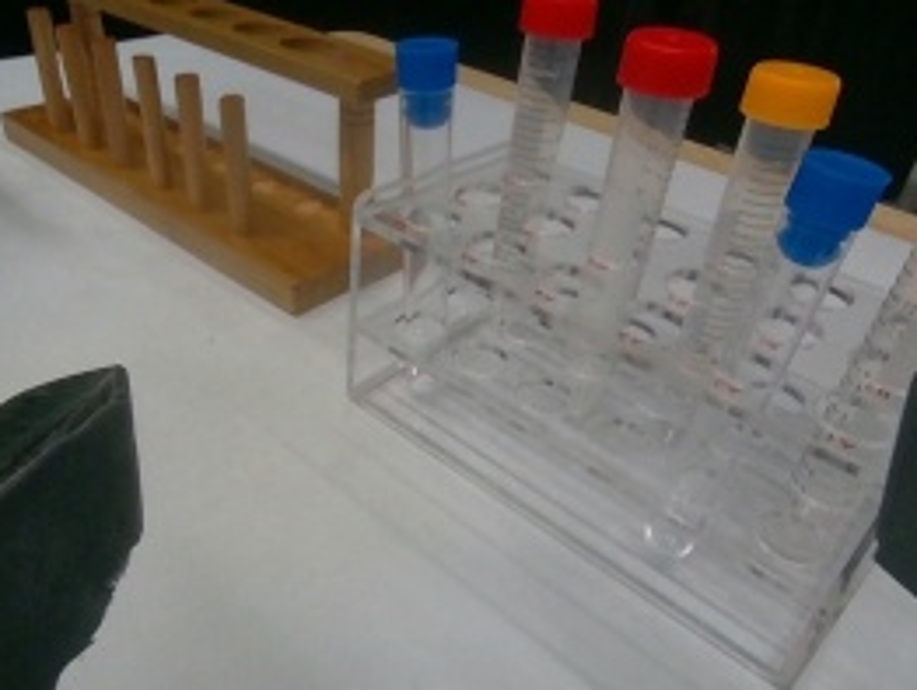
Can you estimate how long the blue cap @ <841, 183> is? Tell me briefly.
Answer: Roughly 2.3 cm.
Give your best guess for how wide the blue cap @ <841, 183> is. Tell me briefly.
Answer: roughly 1.3 cm
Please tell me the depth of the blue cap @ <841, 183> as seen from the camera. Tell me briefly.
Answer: 14.0 cm.
